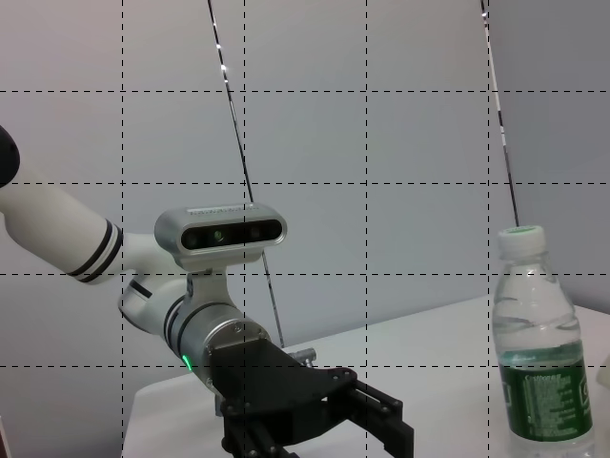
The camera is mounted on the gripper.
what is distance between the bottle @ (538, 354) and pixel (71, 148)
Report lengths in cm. Roughly 64.6 cm
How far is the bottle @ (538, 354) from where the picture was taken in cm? Roughly 40.3 cm
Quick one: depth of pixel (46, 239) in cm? Roughly 49.0 cm
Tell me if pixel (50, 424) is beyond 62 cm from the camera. Yes
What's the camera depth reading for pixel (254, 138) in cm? Roughly 83.0 cm
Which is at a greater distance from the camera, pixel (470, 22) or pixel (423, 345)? Pixel (470, 22)
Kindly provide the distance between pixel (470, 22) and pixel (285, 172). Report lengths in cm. Roughly 35.8 cm
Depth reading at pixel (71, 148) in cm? Roughly 78.7 cm
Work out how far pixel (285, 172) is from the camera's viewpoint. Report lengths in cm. Roughly 84.2 cm
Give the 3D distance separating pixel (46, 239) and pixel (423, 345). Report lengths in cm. Roughly 46.6 cm
